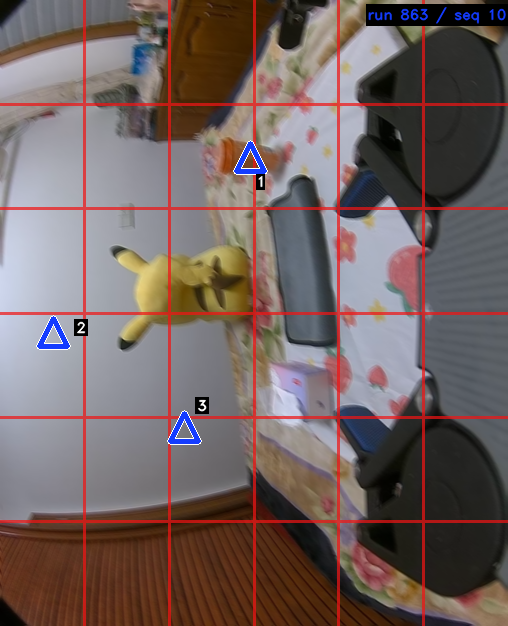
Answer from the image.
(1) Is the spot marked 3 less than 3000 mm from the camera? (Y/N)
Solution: Y
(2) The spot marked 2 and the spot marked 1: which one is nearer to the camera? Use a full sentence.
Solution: Checking the spot marked 2 against the spot marked 1, the one with less depth is the spot marked 1.
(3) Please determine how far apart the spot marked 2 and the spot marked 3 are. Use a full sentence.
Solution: The distance separating the spot marked 2 and the spot marked 3 is roughly 1052 mm.
